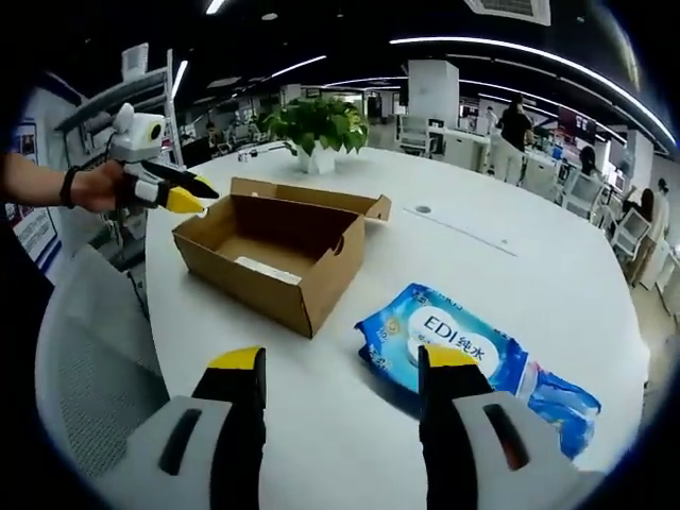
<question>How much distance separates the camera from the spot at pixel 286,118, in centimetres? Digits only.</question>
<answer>64.3</answer>
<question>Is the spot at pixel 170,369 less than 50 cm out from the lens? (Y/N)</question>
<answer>Y</answer>
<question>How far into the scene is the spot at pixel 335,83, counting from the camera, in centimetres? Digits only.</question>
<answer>503.1</answer>
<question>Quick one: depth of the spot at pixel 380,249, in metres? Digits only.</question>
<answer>0.393</answer>
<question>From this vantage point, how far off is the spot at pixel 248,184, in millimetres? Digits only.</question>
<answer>458</answer>
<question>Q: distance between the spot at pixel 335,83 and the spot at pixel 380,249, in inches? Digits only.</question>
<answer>261.0</answer>
